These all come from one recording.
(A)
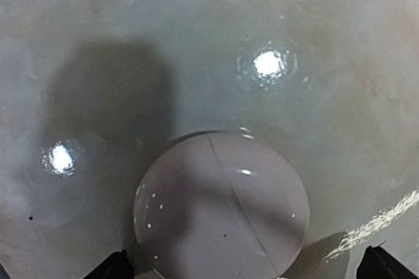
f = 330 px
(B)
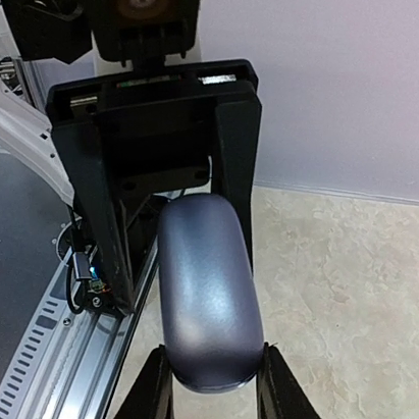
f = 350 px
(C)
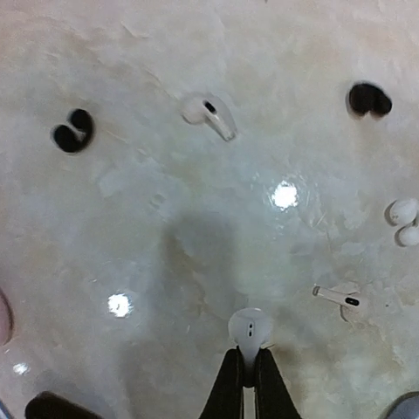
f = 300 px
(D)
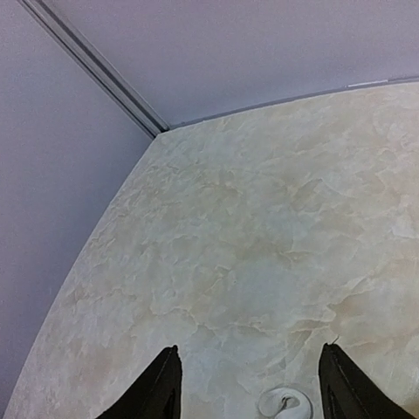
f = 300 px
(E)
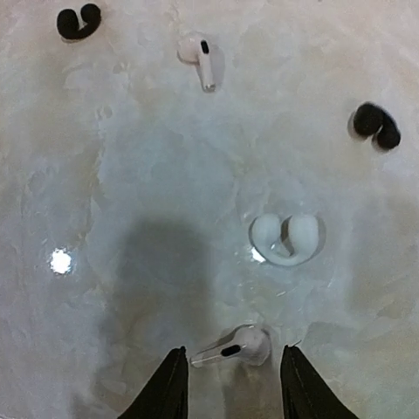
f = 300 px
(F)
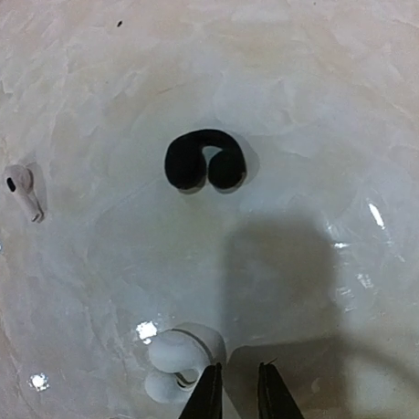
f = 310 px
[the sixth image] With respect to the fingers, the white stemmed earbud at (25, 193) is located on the left.
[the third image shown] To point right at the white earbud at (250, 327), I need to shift 0 millimetres right and 14 millimetres up.
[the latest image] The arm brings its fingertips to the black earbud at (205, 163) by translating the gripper 12 millimetres left, 59 millimetres up and 41 millimetres forward.
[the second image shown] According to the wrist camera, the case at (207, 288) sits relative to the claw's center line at 31 millimetres up.
